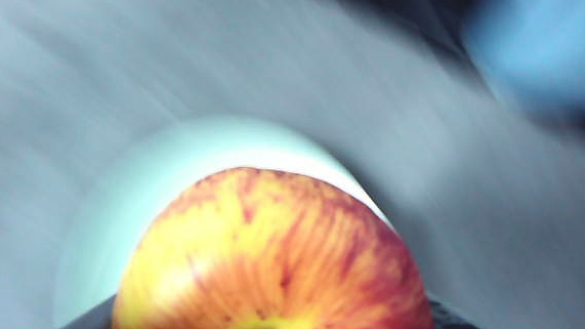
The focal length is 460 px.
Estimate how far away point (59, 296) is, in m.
0.300
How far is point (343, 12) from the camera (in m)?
0.294
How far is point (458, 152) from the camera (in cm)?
25.8
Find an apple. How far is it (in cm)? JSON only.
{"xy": [268, 292], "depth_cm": 7.8}
